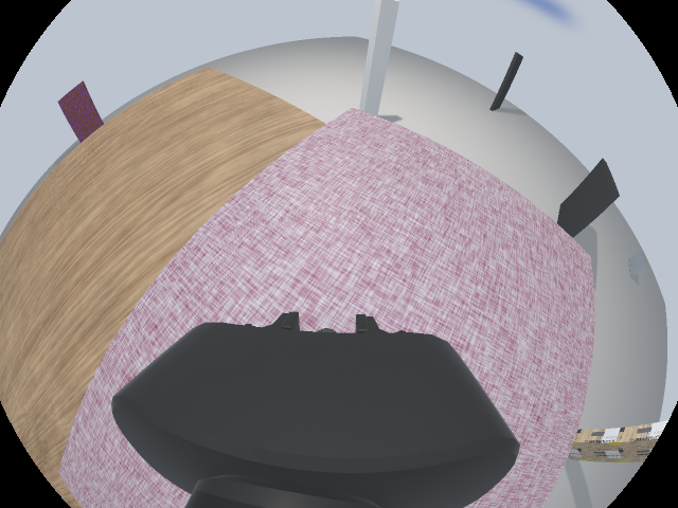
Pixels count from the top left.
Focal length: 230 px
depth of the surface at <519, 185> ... 1279 millimetres
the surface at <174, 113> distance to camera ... 296 millimetres
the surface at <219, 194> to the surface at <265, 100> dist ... 219 millimetres
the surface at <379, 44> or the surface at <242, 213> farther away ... the surface at <379, 44>
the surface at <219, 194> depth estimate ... 200 millimetres
